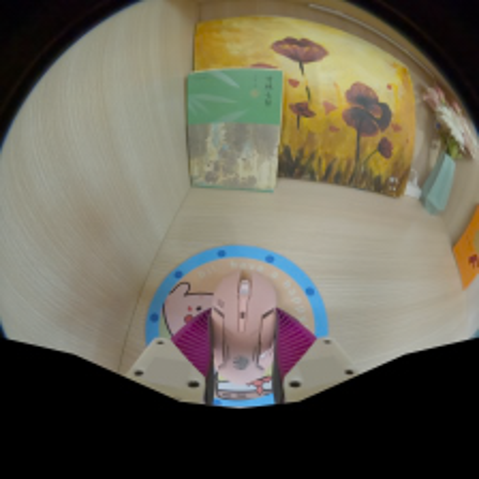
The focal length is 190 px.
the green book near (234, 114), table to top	20.8 cm.
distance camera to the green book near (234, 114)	26.6 cm.
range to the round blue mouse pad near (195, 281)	23.2 cm.
